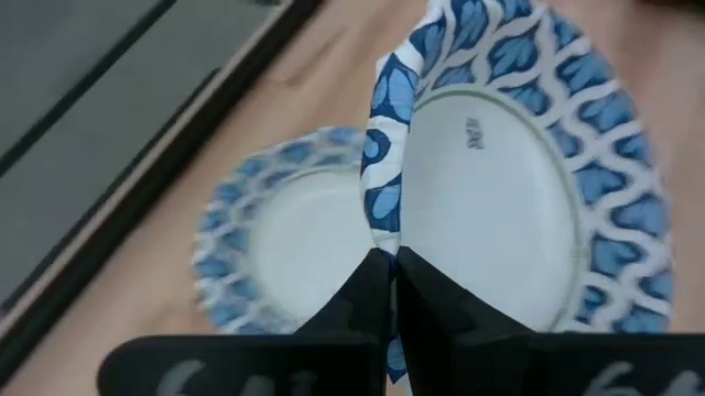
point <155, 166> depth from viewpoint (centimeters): 35
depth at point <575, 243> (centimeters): 19
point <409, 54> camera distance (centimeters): 11
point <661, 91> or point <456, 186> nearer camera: point <456, 186>
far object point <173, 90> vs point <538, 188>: point <173, 90>
